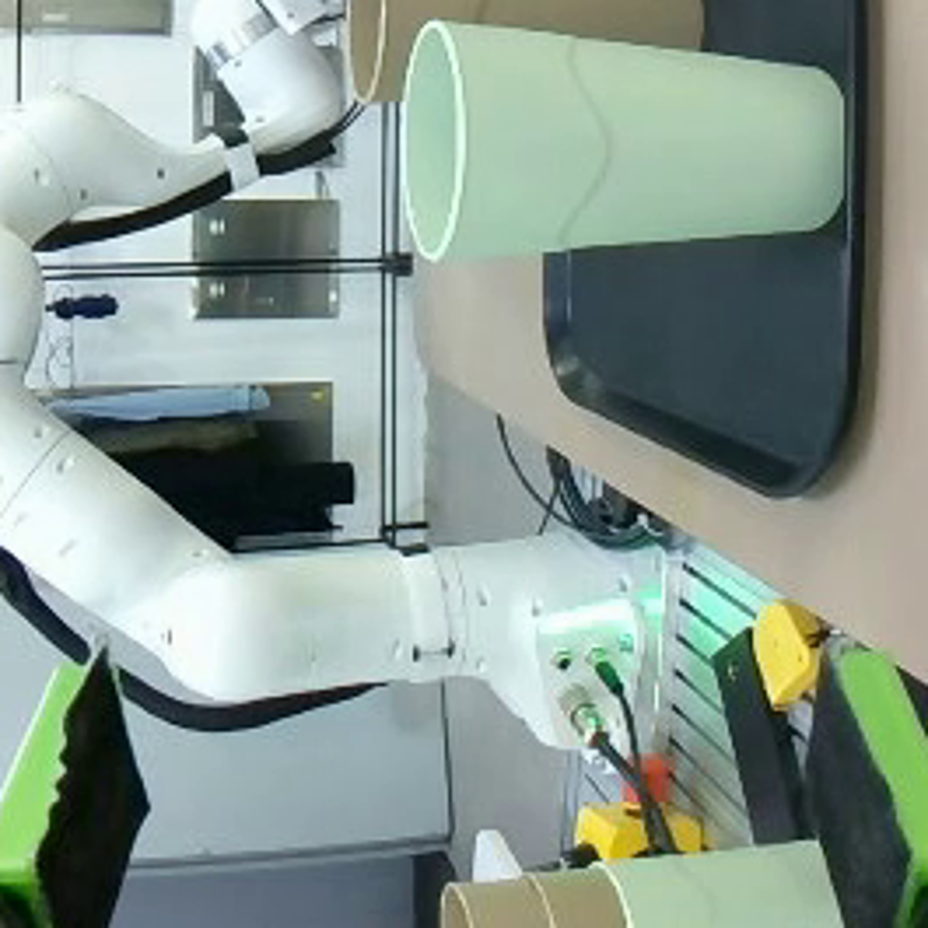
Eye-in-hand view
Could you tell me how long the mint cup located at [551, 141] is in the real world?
0.171 m
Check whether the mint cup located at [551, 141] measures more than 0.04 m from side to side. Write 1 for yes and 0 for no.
1
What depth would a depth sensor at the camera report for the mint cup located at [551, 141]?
0.424 m
